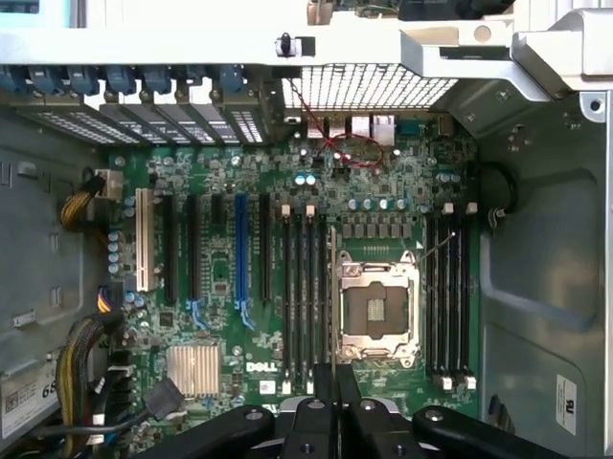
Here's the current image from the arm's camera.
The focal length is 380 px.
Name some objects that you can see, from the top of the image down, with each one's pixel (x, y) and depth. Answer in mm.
1. black memory slot: [264, 200]; 324 mm
2. blue expansion slot: [240, 200]; 322 mm
3. white expansion slot: [145, 204]; 314 mm
4. black memory slot: [193, 213]; 322 mm
5. black yellow cable bundle: [71, 213]; 260 mm
6. black memory slot: [286, 227]; 328 mm
7. black memory slot: [170, 231]; 325 mm
8. black memory slot: [465, 236]; 330 mm
9. black memory slot: [299, 239]; 328 mm
10. black memory slot: [310, 252]; 329 mm
11. black memory slot: [323, 274]; 330 mm
12. black memory slot: [454, 302]; 329 mm
13. black memory slot: [442, 303]; 329 mm
14. green computer motherboard: [238, 307]; 315 mm
15. silver CPU socket: [379, 315]; 331 mm
16. black memory slot: [431, 356]; 330 mm
17. black yellow cable bundle: [71, 374]; 246 mm
18. black cable connector: [165, 398]; 274 mm

